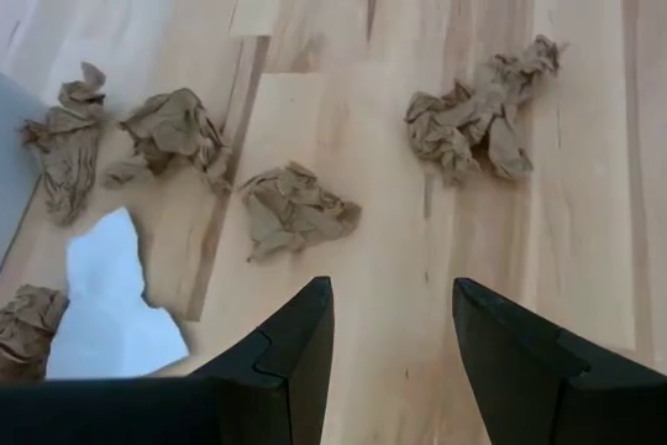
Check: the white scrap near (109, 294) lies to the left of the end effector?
yes

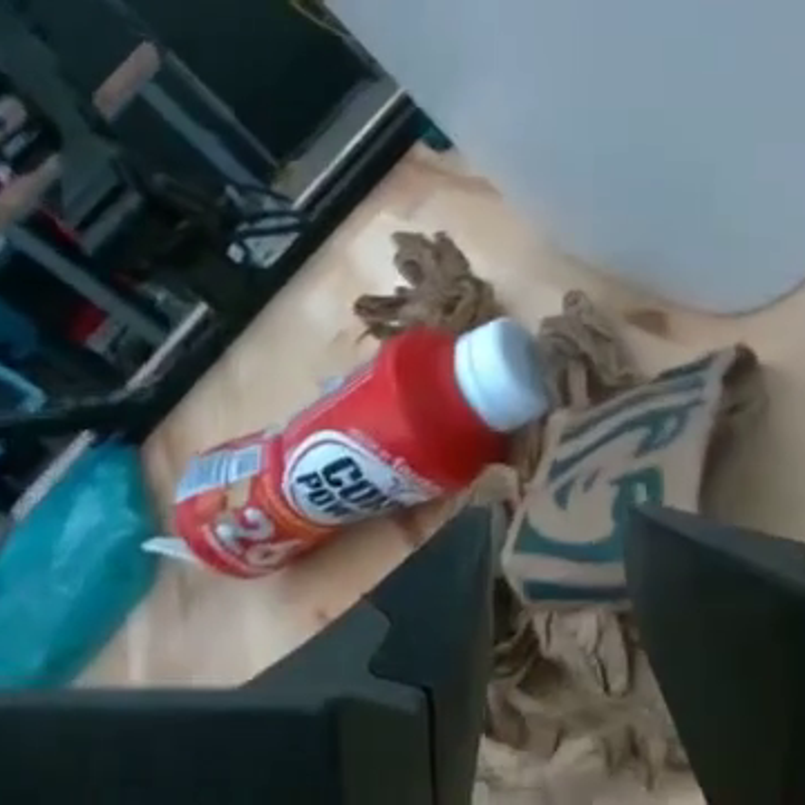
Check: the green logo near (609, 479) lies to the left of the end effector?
no

